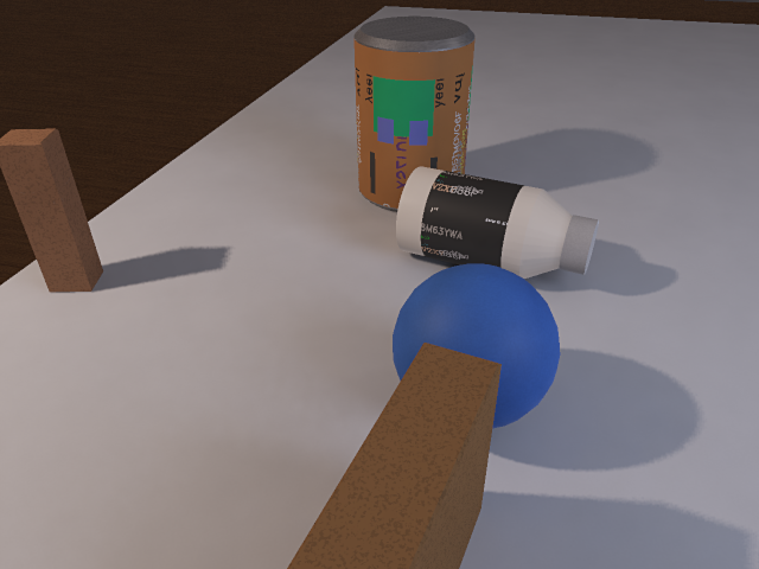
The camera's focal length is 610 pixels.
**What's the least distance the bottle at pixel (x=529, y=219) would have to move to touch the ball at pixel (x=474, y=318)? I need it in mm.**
53

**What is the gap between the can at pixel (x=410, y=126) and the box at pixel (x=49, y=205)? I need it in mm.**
171

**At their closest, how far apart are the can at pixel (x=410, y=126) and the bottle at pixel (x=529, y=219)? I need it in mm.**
16

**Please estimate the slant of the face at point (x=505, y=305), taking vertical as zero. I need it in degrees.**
66

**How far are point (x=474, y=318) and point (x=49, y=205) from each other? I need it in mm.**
225

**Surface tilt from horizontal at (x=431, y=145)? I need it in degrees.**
90

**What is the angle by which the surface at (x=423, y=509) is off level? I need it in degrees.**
0

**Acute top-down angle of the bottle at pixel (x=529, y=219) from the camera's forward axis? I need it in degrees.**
64

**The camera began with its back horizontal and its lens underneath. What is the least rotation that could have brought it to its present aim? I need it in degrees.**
55

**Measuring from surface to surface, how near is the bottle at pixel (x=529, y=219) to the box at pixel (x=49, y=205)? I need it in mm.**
169

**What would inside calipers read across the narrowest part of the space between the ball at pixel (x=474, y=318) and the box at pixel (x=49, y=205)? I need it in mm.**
183

